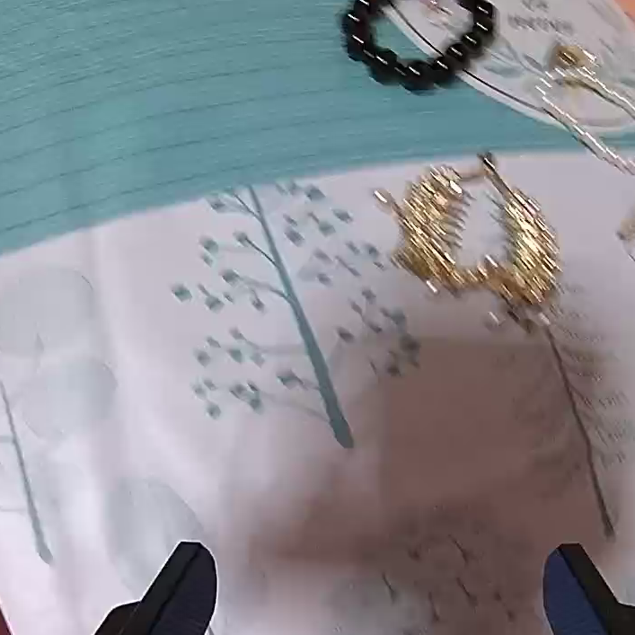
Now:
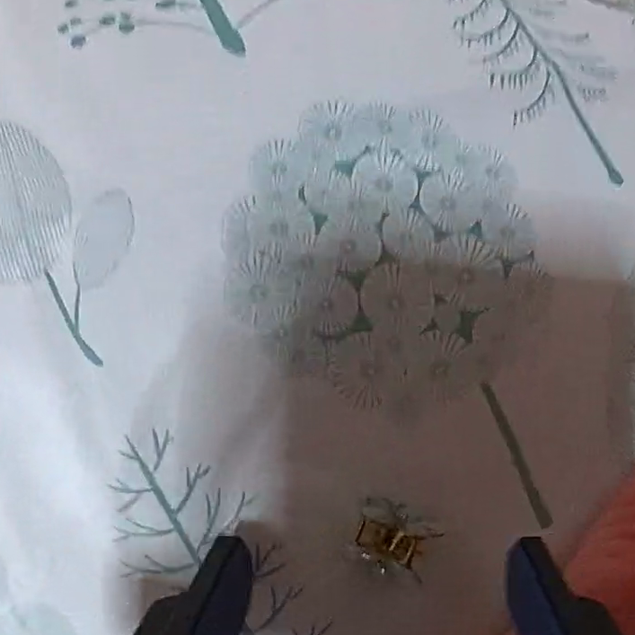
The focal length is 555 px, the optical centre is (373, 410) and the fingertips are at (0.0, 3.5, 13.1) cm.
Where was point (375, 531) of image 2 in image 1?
out of view
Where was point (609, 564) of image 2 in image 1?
out of view
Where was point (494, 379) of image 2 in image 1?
out of view
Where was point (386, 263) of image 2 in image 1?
[433, 623]
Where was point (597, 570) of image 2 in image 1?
out of view
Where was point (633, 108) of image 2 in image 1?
out of view
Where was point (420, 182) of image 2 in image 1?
[466, 563]
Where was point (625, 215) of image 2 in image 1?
[608, 562]
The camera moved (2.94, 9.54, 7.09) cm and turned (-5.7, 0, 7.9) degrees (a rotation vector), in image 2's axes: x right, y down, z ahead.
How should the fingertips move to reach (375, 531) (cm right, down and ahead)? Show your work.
Match in image 1: out of view, so can't triangulate
Depth ≈ 13.4 cm
Right of the camera = (x − centre x) × depth ÷ focal length = (375 − 373) × 13.4 ÷ 555 = 0.0 cm
Down from the camera = (y − centre y) × depth ÷ focal length = (531 − 410) × 13.4 ÷ 555 = 2.9 cm
From the fingertips = (right, down, depth) − fingertips = (0.0, 2.9, 13.4) − (0.0, 3.5, 13.1) = (0.0, -0.6, 0.3) cm
Between the fingers? yes
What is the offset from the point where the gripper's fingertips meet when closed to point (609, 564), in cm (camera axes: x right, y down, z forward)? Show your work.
Match in image 1: out of view, so can't triangulate
Depth ≈ 13.8 cm
Right of the camera ≈ 6.4 cm
Down from the camera ≈ 4.2 cm
From the fingertips = (right, down, depth) − fingertips = (6.4, 4.2, 13.8) − (0.0, 3.5, 13.1) = (6.4, 0.7, 0.7) cm
Between the fingers? no
